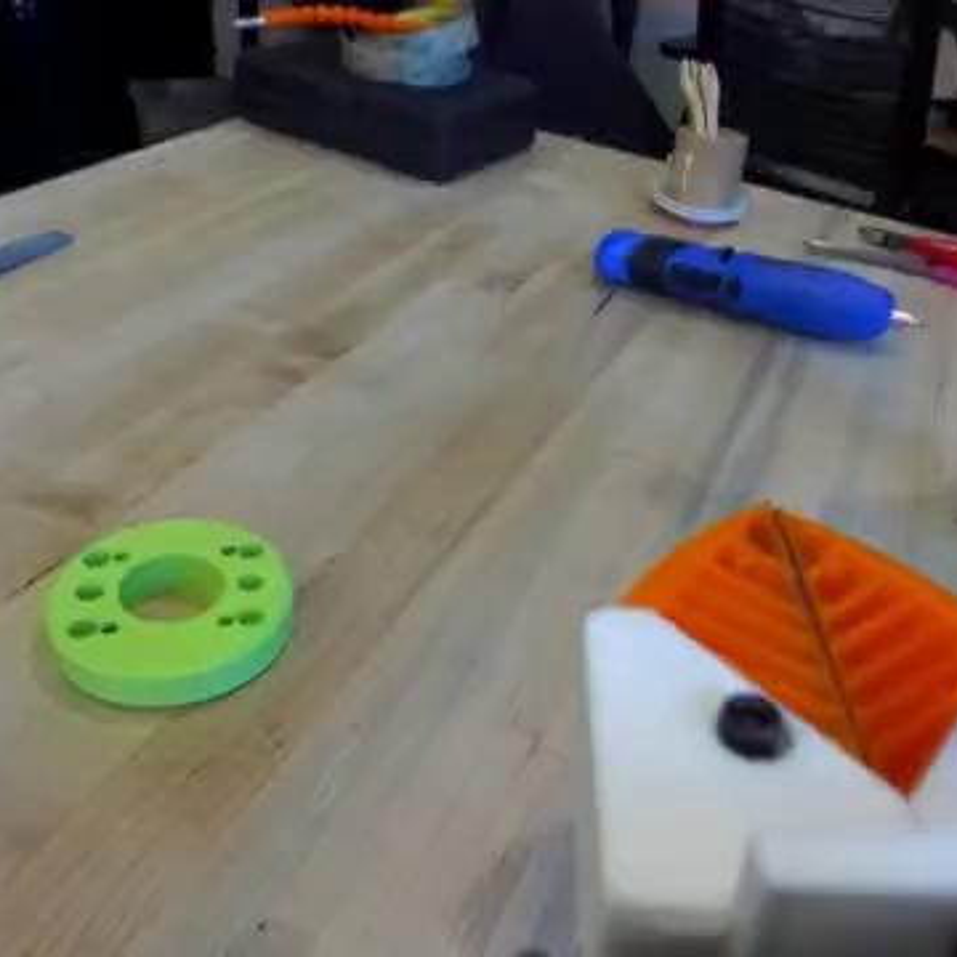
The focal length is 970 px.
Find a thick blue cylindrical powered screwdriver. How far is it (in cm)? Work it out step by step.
Pixel: (798, 296)
Endpoints: (594, 252), (913, 323)
Size in pixels = √((913 - 594)² + (323 - 252)²) = 327 px
Real size ≈ 23.4 cm
Depth = focal length × real size / size in pixels = 970 × 23.4 / 327 = 69.4 cm
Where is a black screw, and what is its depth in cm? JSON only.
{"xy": [750, 719], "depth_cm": 11.3}
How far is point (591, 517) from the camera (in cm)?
46.9
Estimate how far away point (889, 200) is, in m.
1.566
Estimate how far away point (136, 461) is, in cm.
45.9
